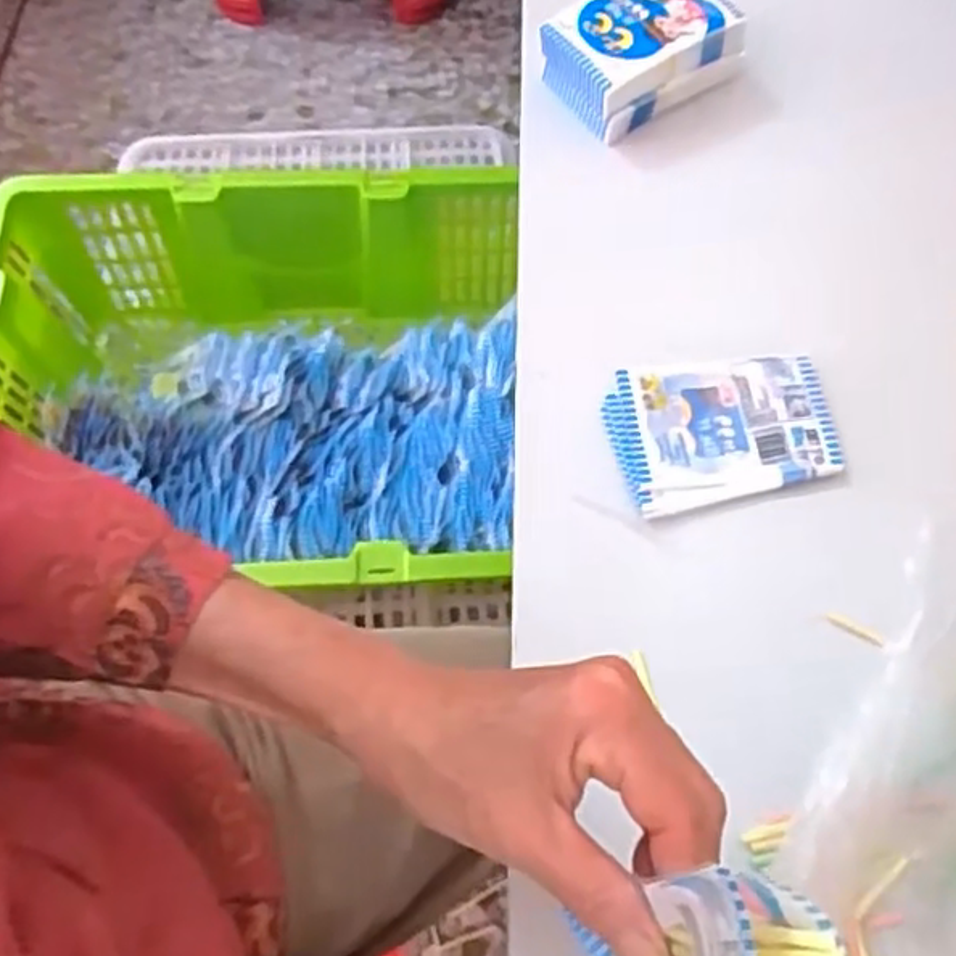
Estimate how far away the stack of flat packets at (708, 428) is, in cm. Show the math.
Opposite edges: (611, 450), (825, 398)
Actual span: about 11.1 cm
Span in pixels = sqrt((825 - 611)^2 + (450 - 398)^2) = 220 px
Focal length: about 990 px
Depth = focal length * actual span / span in pixels = 990 * 11.1 / 220 = 50.0 cm
